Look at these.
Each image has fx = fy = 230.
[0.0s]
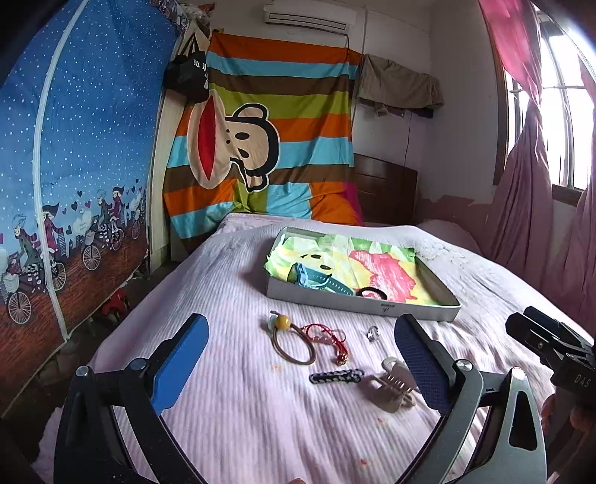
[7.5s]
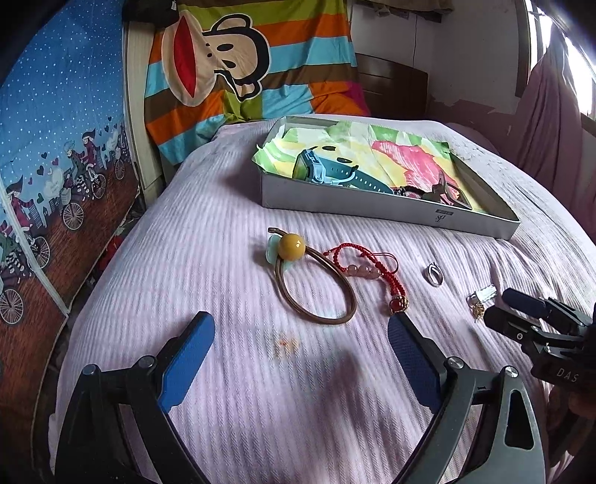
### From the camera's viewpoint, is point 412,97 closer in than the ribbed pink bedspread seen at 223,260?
No

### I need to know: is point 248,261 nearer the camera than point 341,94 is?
Yes

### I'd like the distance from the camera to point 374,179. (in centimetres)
Approximately 22.8 centimetres

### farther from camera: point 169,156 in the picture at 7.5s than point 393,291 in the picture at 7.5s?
Yes

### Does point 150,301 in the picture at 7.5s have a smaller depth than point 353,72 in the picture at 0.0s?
Yes

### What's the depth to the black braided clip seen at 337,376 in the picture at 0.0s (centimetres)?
Approximately 20.9 centimetres

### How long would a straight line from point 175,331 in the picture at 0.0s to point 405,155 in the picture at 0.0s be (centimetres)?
Approximately 206.3 centimetres

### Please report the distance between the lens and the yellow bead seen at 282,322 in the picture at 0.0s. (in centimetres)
Approximately 25.3 centimetres

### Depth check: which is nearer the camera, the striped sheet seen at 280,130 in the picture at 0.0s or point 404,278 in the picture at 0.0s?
Point 404,278 in the picture at 0.0s

